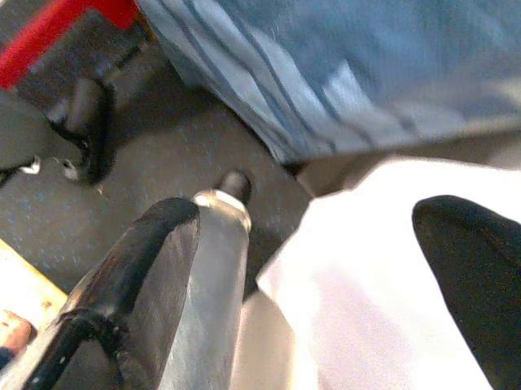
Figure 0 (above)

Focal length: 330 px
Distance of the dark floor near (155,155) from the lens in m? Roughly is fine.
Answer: 0.63
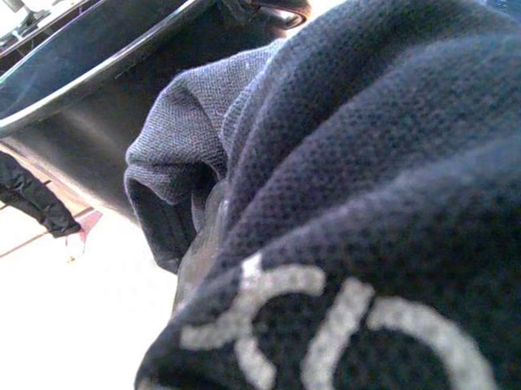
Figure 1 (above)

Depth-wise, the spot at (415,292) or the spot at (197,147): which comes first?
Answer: spot at (415,292)
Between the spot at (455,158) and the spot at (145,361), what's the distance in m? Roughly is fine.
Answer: 0.08
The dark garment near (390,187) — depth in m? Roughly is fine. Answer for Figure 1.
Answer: 0.07
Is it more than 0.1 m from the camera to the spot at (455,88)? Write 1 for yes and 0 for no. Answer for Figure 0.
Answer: 1
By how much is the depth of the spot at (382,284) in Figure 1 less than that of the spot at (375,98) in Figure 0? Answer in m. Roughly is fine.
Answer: 0.16
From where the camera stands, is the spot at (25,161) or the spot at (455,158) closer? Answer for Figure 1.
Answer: spot at (455,158)
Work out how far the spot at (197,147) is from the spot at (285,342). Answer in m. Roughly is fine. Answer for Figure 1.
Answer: 0.06
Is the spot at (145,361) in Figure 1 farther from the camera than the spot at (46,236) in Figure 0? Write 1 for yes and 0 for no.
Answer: 0
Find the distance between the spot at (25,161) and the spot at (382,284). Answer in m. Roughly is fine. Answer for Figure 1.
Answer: 0.26
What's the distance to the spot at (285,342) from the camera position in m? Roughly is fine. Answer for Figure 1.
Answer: 0.07
